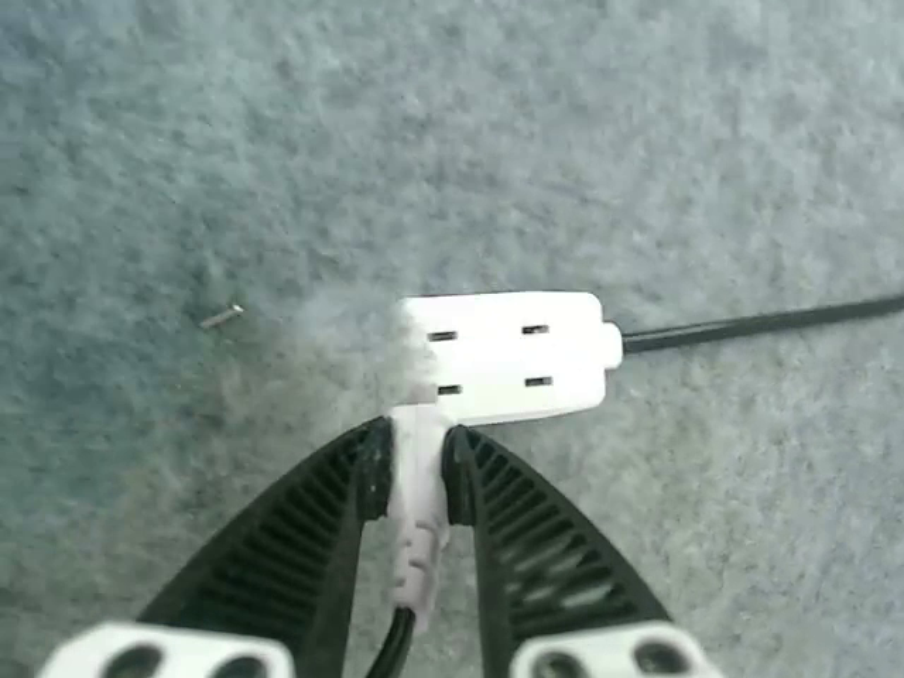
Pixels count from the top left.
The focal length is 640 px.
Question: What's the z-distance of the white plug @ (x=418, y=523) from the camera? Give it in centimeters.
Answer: 12.3 centimeters

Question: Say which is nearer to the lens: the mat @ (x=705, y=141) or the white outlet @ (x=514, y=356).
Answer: the white outlet

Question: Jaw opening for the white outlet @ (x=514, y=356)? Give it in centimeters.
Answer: 3.1 centimeters

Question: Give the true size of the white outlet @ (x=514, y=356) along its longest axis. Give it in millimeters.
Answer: 49 millimeters

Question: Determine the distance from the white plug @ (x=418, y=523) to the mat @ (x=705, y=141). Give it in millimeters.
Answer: 126 millimeters

